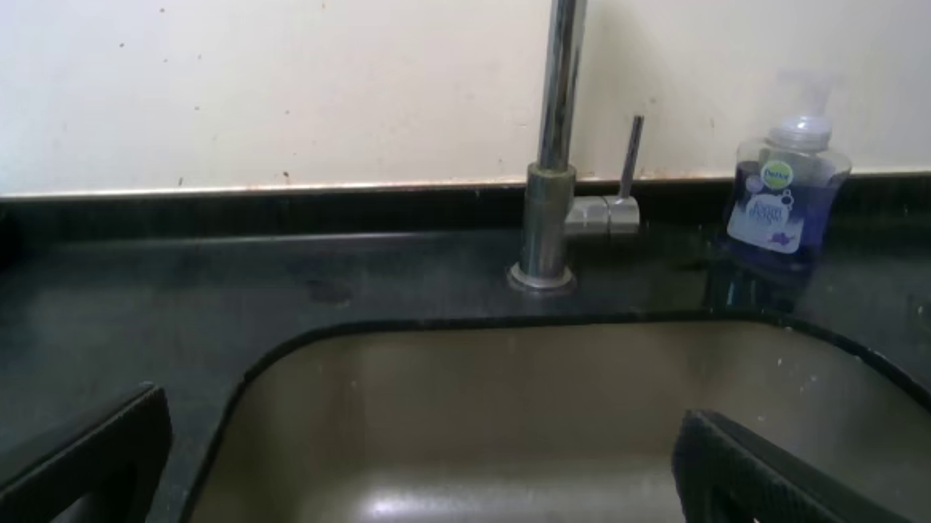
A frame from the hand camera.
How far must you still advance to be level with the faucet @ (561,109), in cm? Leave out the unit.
29.1
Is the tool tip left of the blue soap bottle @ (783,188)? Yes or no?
yes
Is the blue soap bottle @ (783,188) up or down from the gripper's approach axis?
down
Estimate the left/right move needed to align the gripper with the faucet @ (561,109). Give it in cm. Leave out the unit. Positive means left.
-9.1
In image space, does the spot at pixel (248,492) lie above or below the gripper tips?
below
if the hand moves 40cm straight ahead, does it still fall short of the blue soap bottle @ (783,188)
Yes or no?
no
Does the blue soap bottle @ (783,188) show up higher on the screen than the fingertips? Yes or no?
yes
